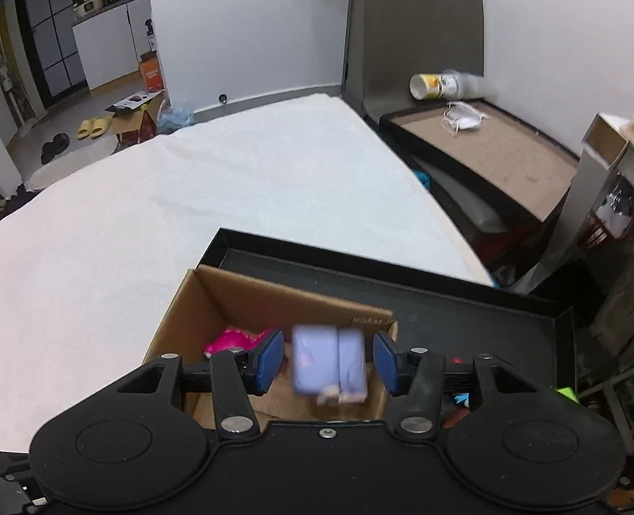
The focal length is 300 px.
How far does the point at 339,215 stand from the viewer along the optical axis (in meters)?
0.38

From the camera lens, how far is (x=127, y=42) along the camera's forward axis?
1.60 metres

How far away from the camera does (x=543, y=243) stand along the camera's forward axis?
59.2cm

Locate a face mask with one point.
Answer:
[462,116]

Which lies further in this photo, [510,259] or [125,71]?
[125,71]

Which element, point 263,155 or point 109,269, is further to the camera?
point 263,155

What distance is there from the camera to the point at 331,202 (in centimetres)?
39.6

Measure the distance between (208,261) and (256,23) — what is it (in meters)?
1.33

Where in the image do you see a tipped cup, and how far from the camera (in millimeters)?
(442, 86), 594 millimeters

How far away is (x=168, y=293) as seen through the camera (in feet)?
1.04

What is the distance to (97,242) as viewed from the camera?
36.1cm

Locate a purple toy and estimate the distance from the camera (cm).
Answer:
(329,364), 20.4 cm

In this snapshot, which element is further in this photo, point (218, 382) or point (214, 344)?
point (214, 344)

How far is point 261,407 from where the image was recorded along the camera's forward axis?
238 millimetres

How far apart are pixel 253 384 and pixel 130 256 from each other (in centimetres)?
33.8

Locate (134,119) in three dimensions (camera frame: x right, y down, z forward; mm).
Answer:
(-865, -650, 1145)

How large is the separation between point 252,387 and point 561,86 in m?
0.85

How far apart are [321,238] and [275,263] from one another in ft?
0.22

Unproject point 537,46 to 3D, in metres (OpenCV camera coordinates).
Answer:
(0.548, -0.542, 0.475)

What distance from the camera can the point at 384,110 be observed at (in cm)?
64.9
